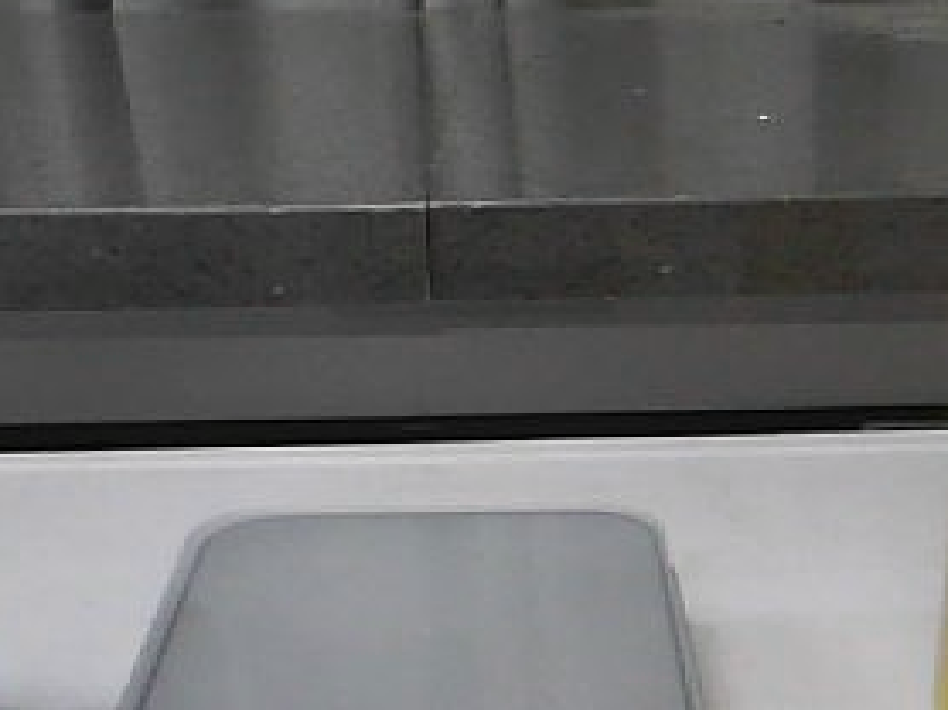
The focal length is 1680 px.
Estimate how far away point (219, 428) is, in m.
0.67
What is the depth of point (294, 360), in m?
0.67
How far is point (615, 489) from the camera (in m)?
0.63
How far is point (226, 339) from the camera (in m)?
0.66
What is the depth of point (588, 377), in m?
0.68
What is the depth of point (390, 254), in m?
0.63
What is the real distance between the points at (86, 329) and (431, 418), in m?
0.14
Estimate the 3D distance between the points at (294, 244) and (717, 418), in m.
0.18
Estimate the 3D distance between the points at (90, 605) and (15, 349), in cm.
16.4
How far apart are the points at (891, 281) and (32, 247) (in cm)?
32.4
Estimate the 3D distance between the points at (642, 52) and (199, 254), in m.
0.72
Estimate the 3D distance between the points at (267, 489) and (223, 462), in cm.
2.9
